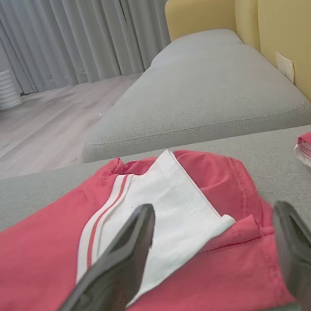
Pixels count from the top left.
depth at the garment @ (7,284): 23 centimeters
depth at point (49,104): 325 centimeters
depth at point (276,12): 101 centimeters
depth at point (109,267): 8 centimeters
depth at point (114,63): 389 centimeters
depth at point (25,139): 220 centimeters
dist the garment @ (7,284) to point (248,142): 31 centimeters
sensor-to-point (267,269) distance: 17 centimeters
